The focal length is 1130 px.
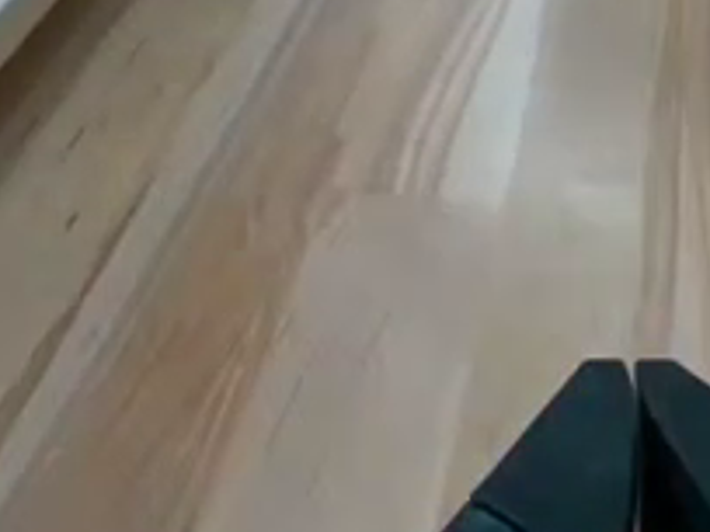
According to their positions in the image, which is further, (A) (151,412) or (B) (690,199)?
(B) (690,199)

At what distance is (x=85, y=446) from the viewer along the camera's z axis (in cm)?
23.4

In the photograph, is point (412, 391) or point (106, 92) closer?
point (412, 391)

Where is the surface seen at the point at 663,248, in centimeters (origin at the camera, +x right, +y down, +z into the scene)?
(7.5, -0.4, 26.7)

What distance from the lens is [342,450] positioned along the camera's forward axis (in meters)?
0.23

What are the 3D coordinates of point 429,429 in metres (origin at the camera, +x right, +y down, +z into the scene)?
(0.016, 0.033, 0.233)

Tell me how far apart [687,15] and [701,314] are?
0.13 meters

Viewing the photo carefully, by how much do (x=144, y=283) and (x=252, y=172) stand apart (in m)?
0.04

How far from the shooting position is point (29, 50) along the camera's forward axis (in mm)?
336

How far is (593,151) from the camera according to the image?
0.29 meters

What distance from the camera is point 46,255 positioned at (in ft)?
0.90

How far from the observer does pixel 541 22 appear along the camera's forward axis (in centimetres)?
34.2

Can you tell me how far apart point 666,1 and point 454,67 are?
0.260 feet

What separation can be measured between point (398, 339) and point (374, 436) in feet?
0.09

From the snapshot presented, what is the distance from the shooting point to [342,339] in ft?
0.82

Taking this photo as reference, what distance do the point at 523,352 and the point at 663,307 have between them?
0.04 m

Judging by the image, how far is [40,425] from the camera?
239 millimetres

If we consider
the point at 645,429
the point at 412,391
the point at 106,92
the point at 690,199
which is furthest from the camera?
the point at 106,92

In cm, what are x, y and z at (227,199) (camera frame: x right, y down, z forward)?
(-3.0, -1.7, 28.6)

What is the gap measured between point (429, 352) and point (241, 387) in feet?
0.13

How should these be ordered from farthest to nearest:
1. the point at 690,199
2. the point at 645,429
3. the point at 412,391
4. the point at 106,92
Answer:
the point at 106,92 → the point at 690,199 → the point at 412,391 → the point at 645,429

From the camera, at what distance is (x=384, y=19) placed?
1.133 feet
